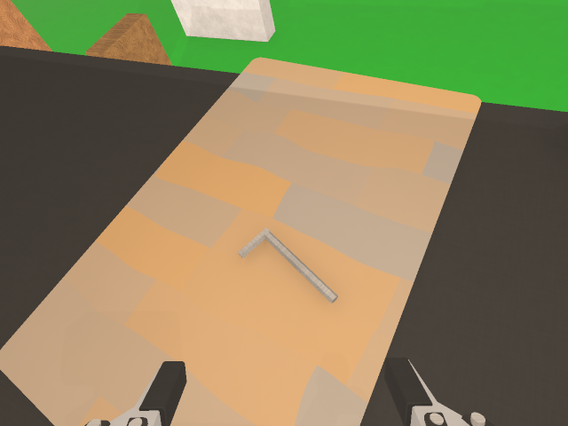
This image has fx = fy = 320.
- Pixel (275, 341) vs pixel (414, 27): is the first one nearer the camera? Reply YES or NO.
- YES
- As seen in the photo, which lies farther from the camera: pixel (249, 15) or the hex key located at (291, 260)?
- Pixel (249, 15)
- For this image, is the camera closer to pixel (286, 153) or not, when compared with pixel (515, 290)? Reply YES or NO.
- NO
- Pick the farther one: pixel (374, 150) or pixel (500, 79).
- Pixel (500, 79)
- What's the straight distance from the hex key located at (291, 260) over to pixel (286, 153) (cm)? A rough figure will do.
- 12 cm
